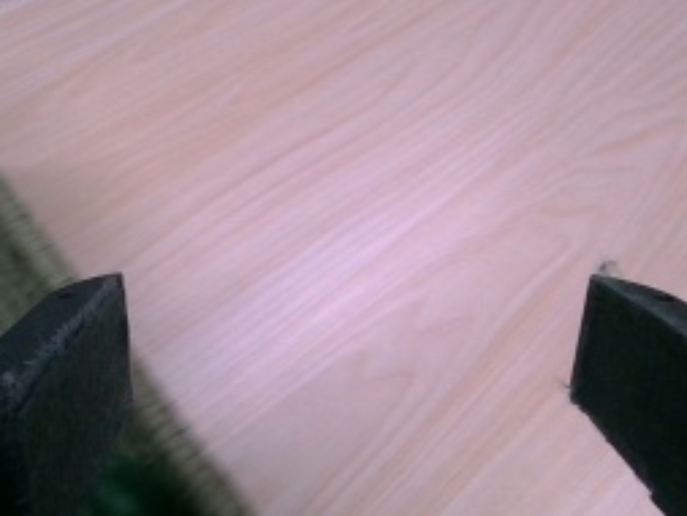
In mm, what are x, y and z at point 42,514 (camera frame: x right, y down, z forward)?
(-35, 30, 66)

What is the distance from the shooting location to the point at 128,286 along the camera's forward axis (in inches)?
10.92

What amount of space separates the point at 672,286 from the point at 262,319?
20.3cm

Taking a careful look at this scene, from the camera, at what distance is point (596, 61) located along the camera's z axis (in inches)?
15.32

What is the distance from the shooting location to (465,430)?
0.25 metres

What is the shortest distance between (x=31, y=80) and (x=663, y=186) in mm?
371

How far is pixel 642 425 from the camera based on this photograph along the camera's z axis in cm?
8.6

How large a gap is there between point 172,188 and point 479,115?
18.3cm

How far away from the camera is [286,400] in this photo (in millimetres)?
254

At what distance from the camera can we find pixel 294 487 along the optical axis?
23.5cm

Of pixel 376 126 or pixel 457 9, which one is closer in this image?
pixel 376 126

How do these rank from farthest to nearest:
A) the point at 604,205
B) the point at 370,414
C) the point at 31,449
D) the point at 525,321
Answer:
the point at 604,205 > the point at 525,321 > the point at 370,414 > the point at 31,449

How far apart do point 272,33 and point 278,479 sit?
0.908 ft

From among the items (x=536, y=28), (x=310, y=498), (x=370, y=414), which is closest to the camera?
(x=310, y=498)

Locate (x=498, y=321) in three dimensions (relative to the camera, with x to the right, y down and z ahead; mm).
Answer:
(72, 30, 282)

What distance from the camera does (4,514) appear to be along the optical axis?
6.3 centimetres

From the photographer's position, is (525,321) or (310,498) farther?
(525,321)

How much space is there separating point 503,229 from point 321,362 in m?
0.12

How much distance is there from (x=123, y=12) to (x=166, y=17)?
30 mm

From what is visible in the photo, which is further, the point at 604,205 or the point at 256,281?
the point at 604,205

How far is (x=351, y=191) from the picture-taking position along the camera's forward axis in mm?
317

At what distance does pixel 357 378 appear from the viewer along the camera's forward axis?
262mm

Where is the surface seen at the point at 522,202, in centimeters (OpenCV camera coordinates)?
(9.5, -3.0, 32.2)
